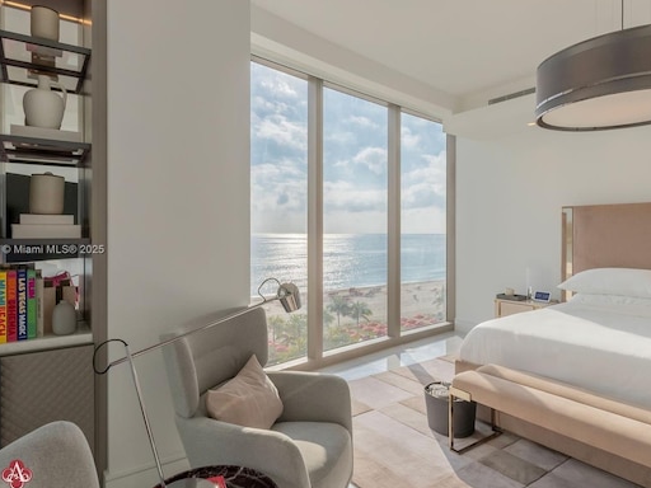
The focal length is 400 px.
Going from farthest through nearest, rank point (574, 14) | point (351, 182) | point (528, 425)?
point (351, 182), point (574, 14), point (528, 425)

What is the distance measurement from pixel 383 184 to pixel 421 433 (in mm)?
2686

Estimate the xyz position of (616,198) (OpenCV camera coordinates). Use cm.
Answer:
(275, -43, 363)

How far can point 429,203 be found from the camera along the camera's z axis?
4.91 meters

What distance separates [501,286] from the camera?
456 centimetres

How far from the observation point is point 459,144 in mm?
5011

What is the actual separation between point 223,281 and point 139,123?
0.86m

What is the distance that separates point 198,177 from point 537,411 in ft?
6.82

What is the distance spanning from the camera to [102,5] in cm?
185

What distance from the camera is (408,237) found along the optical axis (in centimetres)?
467

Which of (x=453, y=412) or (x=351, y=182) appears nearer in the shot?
(x=453, y=412)

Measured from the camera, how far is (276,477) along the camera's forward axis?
1312 millimetres

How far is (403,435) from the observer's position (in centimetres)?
247

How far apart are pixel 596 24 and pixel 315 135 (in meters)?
2.45

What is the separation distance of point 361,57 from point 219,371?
3.11m

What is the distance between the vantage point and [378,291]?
14.4ft

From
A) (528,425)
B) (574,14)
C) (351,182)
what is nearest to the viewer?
(528,425)

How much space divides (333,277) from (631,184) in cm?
290

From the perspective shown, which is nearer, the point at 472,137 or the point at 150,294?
the point at 150,294

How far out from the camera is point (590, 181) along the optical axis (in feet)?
12.5

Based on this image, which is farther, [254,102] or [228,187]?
[254,102]

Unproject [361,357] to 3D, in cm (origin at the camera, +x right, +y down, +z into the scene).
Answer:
(38, 117, 409)

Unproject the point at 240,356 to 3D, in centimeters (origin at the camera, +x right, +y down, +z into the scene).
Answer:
(-41, 55, 196)
